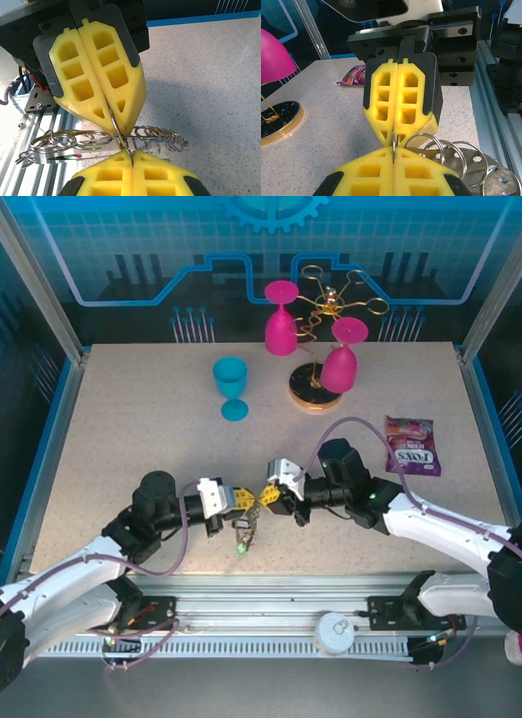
State how much farther from the camera the spot at pixel (2, 70) is than the spot at pixel (26, 130).

0.135 m

Guess how far the spot at pixel (236, 170) is from the lens.

0.245 m

Please compute the straight-line distance between the spot at pixel (2, 70) and the spot at pixel (199, 139).

0.532 m

In this picture, how far from the camera is the spot at pixel (200, 69)?

0.402 m

Let me check the distance from the spot at pixel (223, 173) to the spot at pixel (200, 69).

0.250 m

Range to the spot at pixel (44, 132)?

0.305 m

What's the camera depth reading for the spot at pixel (199, 139)?

0.281 m

